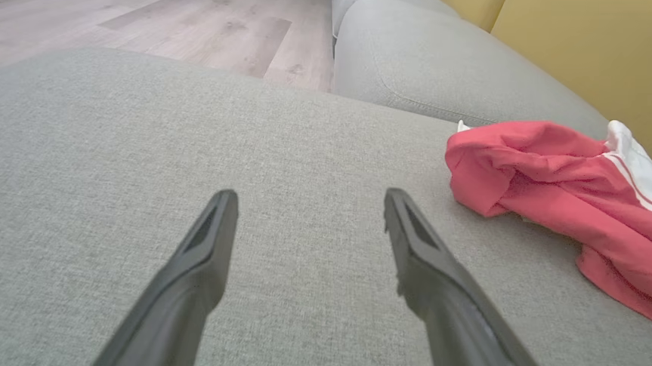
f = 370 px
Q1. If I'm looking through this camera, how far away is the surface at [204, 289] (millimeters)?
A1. About 78 millimeters.

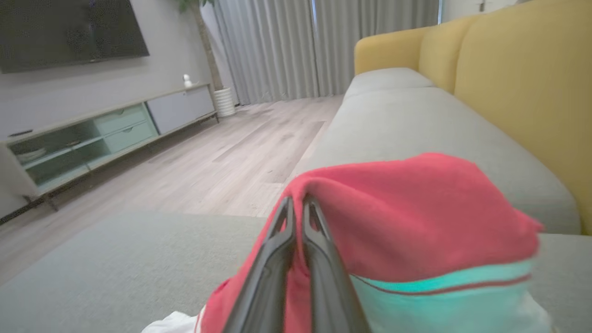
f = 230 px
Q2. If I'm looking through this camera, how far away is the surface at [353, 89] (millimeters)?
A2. About 1578 millimeters.

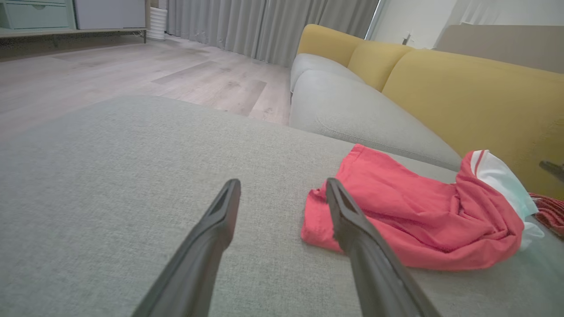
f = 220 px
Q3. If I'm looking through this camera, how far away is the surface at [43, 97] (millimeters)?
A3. About 969 millimeters.

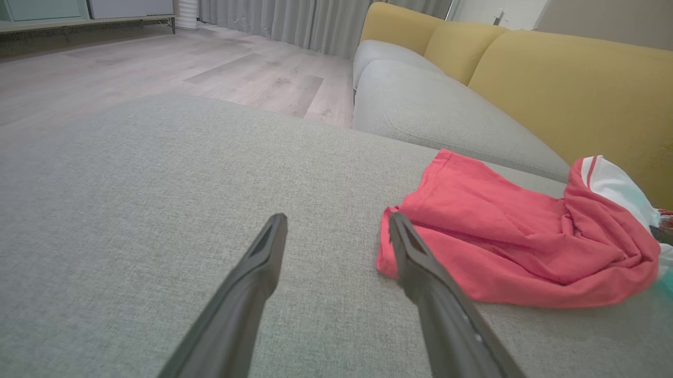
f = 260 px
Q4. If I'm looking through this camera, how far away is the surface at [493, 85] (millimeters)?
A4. About 1211 millimeters.

